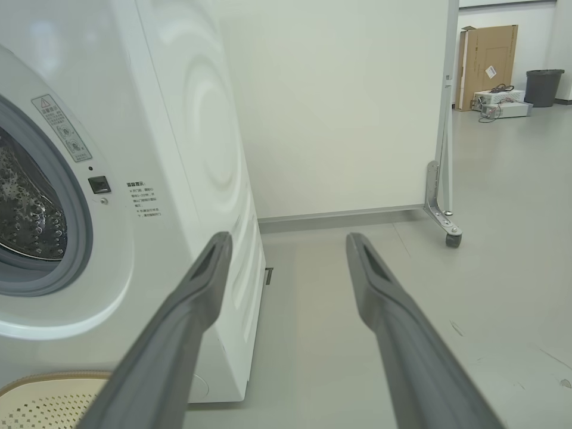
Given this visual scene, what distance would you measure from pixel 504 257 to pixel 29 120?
101.7cm

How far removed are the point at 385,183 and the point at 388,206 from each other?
8.2 centimetres

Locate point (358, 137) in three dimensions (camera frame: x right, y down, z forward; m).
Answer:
(0.208, -0.224, 0.874)

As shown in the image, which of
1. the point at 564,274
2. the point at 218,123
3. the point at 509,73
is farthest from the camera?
the point at 509,73

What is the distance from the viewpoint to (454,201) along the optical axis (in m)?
1.11

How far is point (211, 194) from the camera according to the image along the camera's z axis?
1.485 feet

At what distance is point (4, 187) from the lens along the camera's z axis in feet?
1.73

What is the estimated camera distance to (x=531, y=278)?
0.70 metres

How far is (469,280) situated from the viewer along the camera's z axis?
723 mm

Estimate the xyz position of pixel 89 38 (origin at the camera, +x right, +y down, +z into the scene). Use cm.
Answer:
(-18.4, -16.5, 27.2)

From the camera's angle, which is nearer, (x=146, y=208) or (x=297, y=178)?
(x=146, y=208)

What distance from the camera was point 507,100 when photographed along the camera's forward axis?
2370mm

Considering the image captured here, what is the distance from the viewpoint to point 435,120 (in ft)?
2.77

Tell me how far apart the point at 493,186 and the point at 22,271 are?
1.46m

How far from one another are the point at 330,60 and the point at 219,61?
0.32m

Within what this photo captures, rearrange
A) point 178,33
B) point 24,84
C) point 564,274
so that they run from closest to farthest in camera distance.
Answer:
point 24,84, point 178,33, point 564,274

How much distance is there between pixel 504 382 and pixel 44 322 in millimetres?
778

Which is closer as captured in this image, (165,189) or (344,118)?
(165,189)

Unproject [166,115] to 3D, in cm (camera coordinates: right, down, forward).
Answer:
(-13.6, -11.3, 33.5)

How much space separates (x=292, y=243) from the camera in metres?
1.00

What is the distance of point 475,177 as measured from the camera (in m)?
1.29

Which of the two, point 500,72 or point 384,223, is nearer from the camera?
point 384,223

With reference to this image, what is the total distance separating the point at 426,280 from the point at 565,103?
104.73 inches
